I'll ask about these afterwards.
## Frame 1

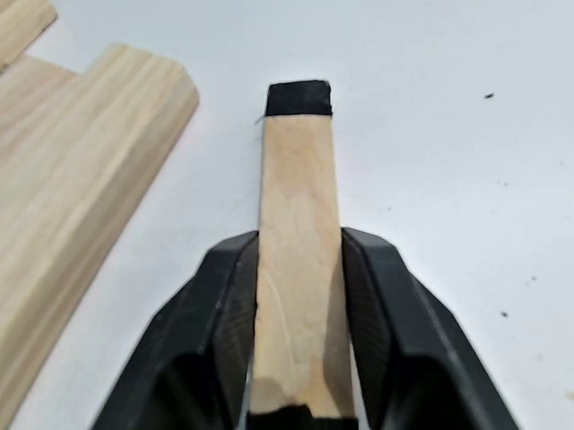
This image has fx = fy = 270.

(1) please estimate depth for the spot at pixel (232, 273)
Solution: Looks like 6.9 centimetres.
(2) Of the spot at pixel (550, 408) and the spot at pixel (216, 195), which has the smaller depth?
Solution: I'd say the spot at pixel (550, 408).
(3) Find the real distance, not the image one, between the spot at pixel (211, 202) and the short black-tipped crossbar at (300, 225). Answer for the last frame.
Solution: Somewhere around 3.5 centimetres.
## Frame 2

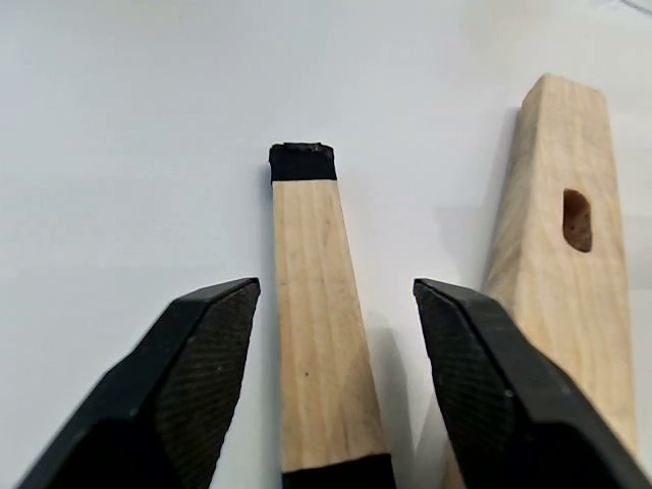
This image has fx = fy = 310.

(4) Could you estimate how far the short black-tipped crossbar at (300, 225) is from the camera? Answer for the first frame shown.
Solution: The short black-tipped crossbar at (300, 225) sits about 9.5 centimetres away.
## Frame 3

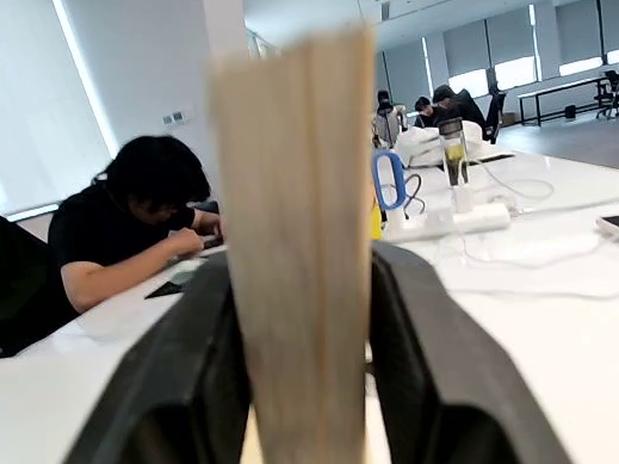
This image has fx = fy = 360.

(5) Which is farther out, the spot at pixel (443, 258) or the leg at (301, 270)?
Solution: I think the spot at pixel (443, 258).
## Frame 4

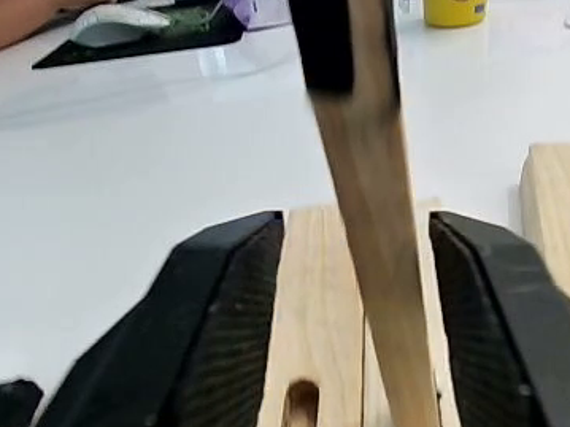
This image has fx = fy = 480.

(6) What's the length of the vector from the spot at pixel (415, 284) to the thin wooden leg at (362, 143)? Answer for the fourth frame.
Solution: Roughly 2.9 centimetres in a straight line.
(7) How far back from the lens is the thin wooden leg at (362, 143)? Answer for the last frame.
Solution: It's about 6.7 centimetres away.
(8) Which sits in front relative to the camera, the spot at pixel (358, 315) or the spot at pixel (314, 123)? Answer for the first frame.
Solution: That's the spot at pixel (358, 315).
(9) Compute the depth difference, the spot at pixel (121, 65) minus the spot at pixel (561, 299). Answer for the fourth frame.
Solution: 49.4 centimetres more distance.
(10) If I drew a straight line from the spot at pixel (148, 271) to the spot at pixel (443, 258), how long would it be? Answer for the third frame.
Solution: Estimated: 69.9 centimetres.
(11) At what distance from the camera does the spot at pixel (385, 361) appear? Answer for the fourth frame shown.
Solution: Roughly 9.5 centimetres.
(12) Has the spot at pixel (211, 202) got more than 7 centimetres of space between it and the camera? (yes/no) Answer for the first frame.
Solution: Yes
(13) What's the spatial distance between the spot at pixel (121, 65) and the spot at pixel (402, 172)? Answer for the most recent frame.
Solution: Close to 54.4 centimetres.
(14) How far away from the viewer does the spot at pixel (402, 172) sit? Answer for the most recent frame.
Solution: Estimated at 7.1 centimetres.
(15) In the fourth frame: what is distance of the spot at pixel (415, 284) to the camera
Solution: Around 8.1 centimetres.
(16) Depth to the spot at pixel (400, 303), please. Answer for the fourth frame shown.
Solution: The camera is 8.3 centimetres from the spot at pixel (400, 303).
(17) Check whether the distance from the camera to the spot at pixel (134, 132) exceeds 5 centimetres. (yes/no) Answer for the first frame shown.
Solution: Yes
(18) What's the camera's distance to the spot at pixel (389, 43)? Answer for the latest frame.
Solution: Maybe 6.1 centimetres.
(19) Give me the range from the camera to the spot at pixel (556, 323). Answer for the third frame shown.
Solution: It's 34.4 centimetres away.
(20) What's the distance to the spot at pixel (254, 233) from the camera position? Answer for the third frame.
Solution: Depth: 6.3 centimetres.
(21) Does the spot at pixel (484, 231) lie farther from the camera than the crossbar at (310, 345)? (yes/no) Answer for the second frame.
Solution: Yes
